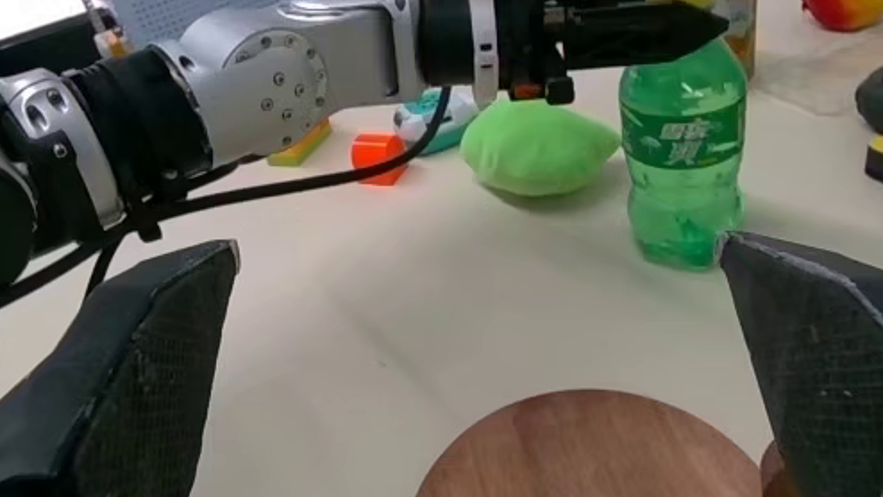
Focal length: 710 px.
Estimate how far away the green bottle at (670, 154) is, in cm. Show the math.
True size ≈ 5.6 cm
Edge pixels: (626, 154), (740, 154)
Size in the image = 740 - 626 = 114 px
Distance from the camera = focal length · true size / size in the image = 710 · 5.6 / 114 = 34.9 cm
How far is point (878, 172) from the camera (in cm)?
42.2
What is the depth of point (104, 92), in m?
0.29
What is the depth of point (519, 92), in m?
0.35
